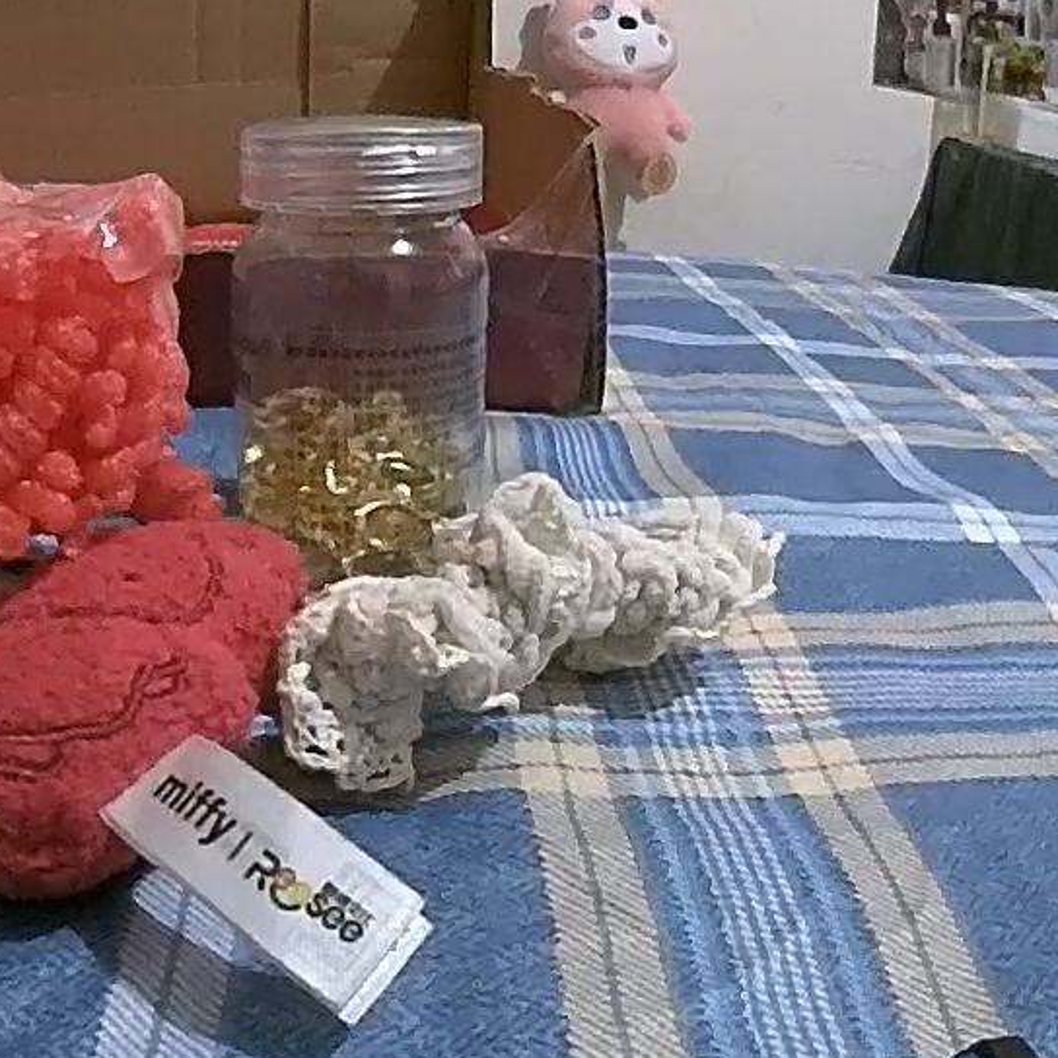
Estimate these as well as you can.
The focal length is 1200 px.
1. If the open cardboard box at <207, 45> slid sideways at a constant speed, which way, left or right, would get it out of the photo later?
right
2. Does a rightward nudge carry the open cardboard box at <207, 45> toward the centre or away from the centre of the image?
toward the centre
